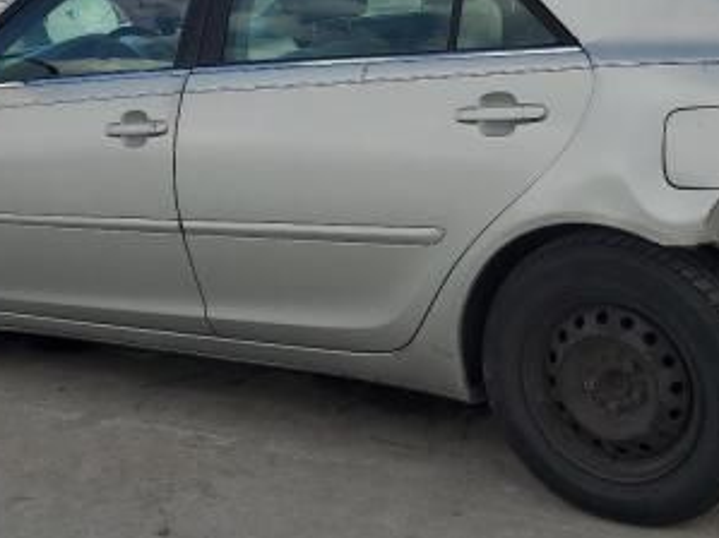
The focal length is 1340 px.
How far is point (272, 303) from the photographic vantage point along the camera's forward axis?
12.5 ft

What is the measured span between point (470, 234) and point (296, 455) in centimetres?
103

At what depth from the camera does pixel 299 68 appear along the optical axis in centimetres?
364

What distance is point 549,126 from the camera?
10.3 ft

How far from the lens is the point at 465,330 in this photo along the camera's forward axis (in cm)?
345

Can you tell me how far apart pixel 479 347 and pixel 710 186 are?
0.86m

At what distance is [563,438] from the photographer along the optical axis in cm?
335

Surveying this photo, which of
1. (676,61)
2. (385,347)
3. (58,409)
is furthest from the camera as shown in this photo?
(58,409)

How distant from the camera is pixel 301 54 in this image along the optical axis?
3676 millimetres

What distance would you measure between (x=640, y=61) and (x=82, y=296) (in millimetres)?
2070

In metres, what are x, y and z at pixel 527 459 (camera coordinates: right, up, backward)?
(0.43, -0.48, -3.43)

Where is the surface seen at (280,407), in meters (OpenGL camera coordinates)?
(-0.25, -0.44, -4.37)

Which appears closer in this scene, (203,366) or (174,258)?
(174,258)

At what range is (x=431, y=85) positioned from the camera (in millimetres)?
3347

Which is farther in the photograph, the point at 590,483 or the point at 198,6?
the point at 198,6

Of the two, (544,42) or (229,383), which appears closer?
(544,42)

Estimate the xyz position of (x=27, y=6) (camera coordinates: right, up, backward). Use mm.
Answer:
(-1072, 855, -4400)

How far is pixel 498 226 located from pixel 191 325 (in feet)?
3.98

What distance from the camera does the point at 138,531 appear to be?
357 centimetres

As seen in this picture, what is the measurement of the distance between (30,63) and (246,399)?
4.23 feet

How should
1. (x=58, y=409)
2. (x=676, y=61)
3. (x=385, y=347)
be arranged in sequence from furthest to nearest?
(x=58, y=409) → (x=385, y=347) → (x=676, y=61)

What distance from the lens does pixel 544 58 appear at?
317cm

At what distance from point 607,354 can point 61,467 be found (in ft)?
5.68
